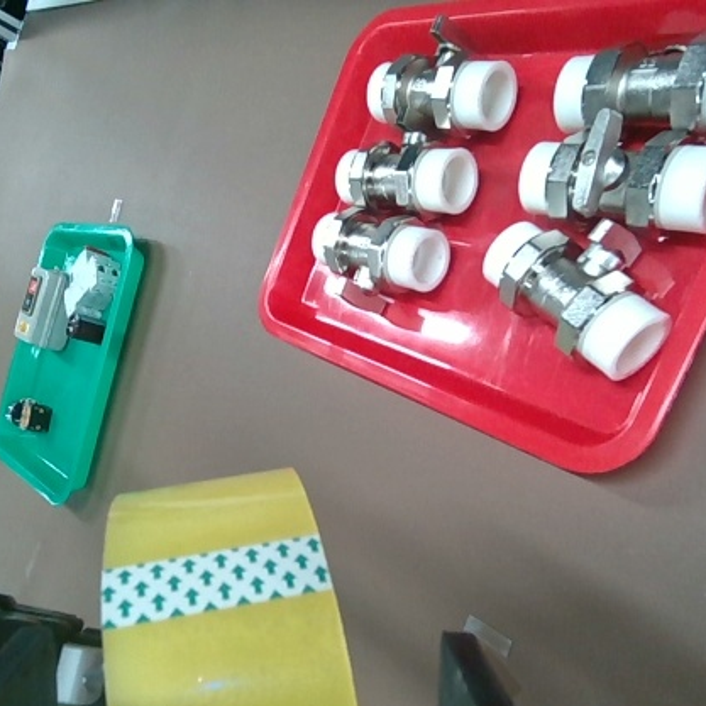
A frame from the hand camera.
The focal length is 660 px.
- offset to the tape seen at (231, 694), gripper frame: left 0.2 in / down 0.2 in / back 0.5 in
